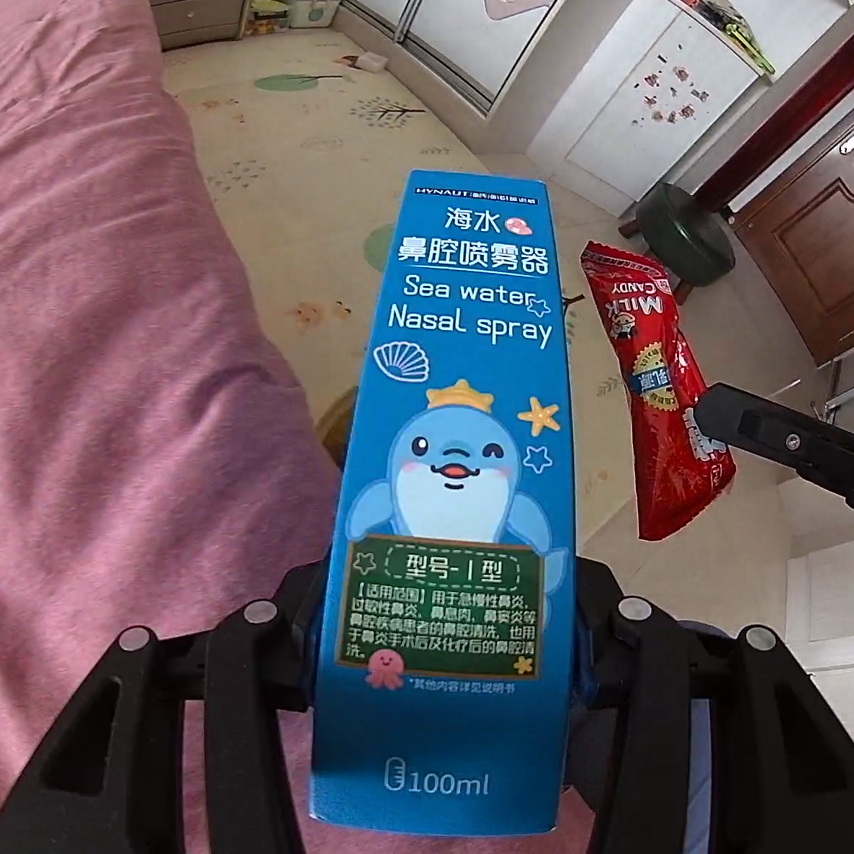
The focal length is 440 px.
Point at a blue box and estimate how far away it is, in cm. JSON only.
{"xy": [446, 636], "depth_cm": 6.9}
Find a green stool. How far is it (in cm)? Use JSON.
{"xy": [682, 234], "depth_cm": 100.4}
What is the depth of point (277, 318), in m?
0.707
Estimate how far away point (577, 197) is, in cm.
125.1
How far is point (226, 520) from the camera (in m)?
0.112
